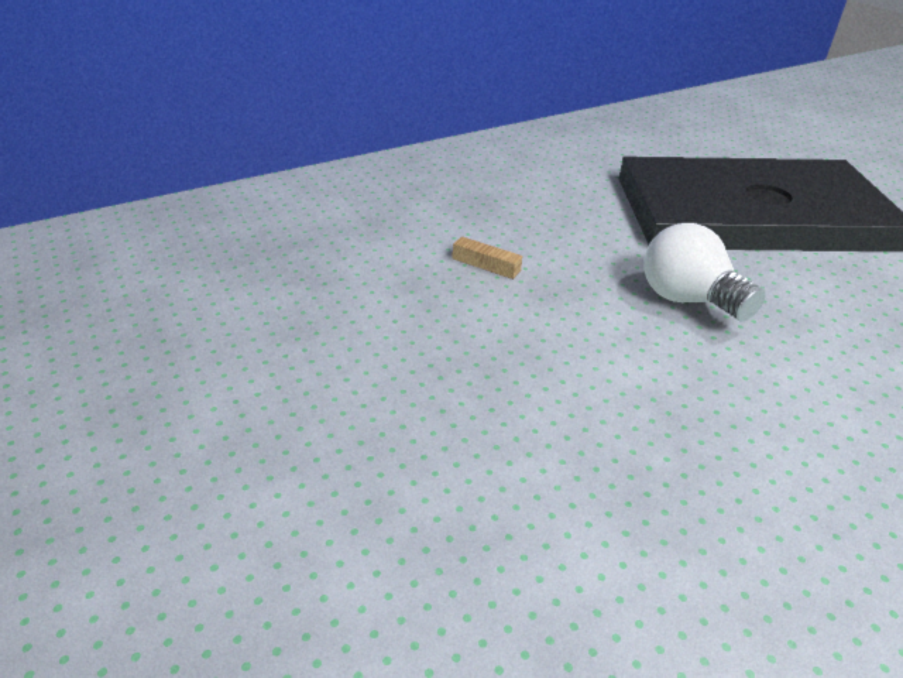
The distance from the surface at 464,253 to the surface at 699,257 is 7 in.
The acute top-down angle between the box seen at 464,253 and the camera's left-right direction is 31 deg.
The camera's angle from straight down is 51 deg.
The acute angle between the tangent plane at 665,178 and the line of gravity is 90 deg.
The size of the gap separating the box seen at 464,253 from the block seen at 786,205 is 4 in.
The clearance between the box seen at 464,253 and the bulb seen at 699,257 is 3 in.
